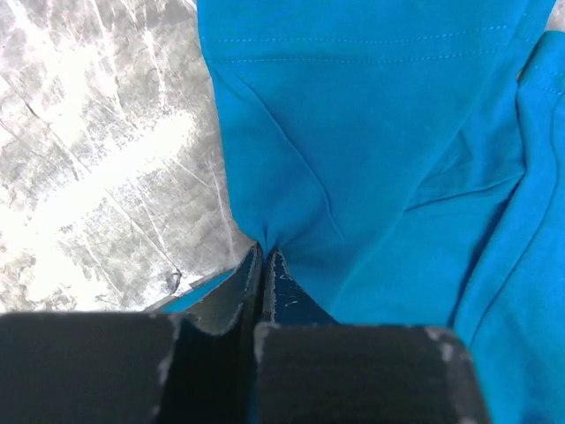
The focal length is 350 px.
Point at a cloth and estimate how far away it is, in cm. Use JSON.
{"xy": [393, 155], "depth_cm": 14.5}
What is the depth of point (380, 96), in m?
0.139
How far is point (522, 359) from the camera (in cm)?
18.2
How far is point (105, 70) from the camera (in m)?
0.122
